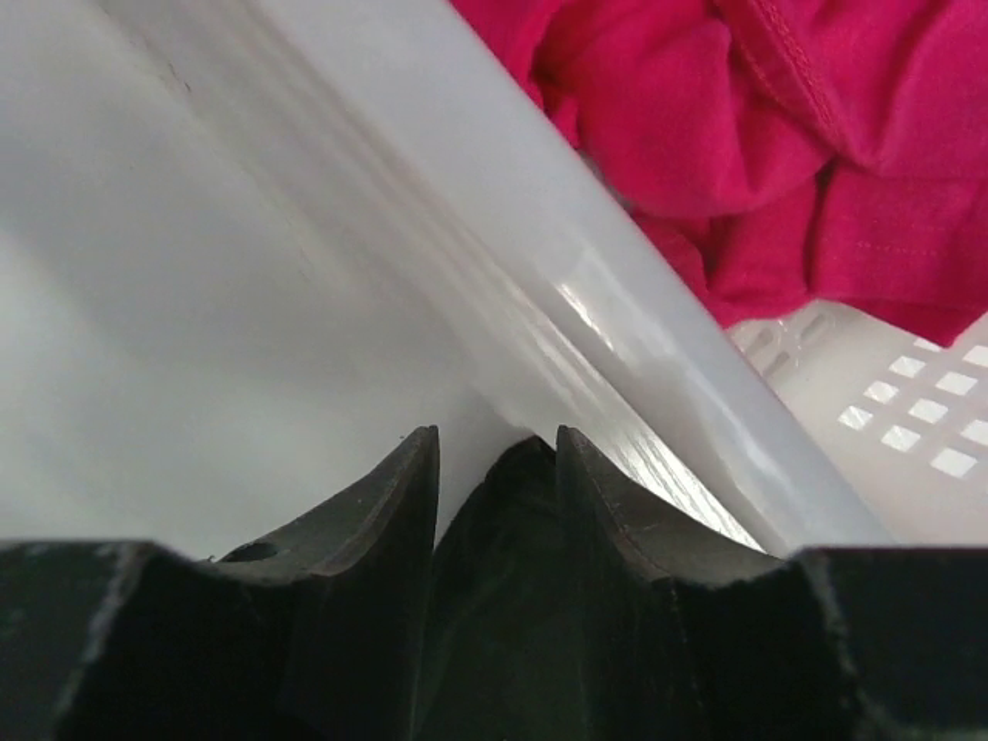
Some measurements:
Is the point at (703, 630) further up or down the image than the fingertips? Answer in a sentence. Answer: The point at (703, 630) is further down in the image.
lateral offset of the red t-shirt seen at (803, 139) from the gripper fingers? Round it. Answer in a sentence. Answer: Measured sideways from the fingers, the position of the red t-shirt seen at (803, 139) is 3 in right.
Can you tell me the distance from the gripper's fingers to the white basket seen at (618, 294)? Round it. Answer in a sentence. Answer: The white basket seen at (618, 294) sits 3 in from the gripper's fingertips.
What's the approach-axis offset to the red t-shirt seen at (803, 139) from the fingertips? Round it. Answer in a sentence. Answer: Moving straight along its axis, the tool tip reaches the level of the red t-shirt seen at (803, 139) after 2 in.
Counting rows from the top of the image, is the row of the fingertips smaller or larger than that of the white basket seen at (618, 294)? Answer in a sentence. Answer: The row number is larger for the fingertips.
